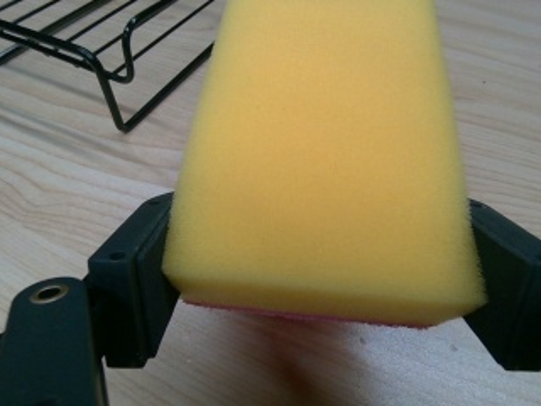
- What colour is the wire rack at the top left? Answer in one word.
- Black
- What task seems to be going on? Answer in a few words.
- Gripping and moving a sponge
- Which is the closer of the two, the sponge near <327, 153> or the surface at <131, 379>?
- the sponge near <327, 153>
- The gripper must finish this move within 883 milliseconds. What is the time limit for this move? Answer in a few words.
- 883 milliseconds
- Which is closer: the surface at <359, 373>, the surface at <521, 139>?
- the surface at <359, 373>
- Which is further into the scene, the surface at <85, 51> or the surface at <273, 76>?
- the surface at <85, 51>
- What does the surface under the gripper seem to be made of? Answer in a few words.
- Wood or wood-look laminate
